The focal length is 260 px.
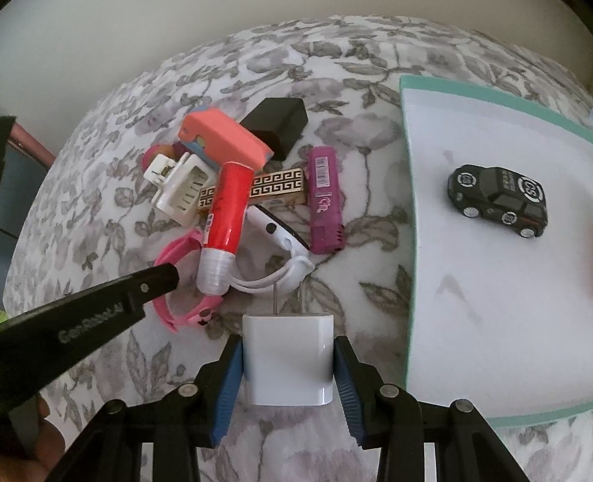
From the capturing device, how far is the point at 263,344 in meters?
0.101

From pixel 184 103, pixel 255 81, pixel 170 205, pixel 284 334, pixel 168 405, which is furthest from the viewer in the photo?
pixel 184 103

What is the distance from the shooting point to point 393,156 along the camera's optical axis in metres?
0.172

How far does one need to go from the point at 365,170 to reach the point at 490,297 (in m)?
0.115

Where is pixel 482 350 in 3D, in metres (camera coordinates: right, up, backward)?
(0.103, -0.055, -0.104)

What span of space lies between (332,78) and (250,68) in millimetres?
115

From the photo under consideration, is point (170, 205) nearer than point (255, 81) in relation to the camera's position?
Yes

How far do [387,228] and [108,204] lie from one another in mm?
300

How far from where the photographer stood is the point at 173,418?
5.5 cm

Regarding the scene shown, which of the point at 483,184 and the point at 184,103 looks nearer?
the point at 483,184

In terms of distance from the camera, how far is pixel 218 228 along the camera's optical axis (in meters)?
0.135

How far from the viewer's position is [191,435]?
0.053 metres

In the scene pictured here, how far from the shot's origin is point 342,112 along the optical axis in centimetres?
20.3

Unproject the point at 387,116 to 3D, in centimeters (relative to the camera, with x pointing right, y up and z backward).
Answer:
(7.6, 10.6, -19.0)

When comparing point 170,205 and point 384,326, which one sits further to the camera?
point 170,205

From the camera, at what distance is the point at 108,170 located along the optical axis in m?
0.292

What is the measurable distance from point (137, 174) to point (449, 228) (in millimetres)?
307

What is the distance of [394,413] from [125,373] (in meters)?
0.199

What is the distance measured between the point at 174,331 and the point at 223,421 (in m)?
0.109

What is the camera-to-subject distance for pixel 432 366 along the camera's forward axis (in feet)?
0.361

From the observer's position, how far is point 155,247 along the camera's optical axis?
0.196 m

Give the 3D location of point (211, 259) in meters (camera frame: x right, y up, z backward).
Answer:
(-0.046, -0.009, -0.133)

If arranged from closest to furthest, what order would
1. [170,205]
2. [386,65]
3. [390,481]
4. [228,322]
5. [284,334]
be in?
[390,481]
[284,334]
[228,322]
[170,205]
[386,65]
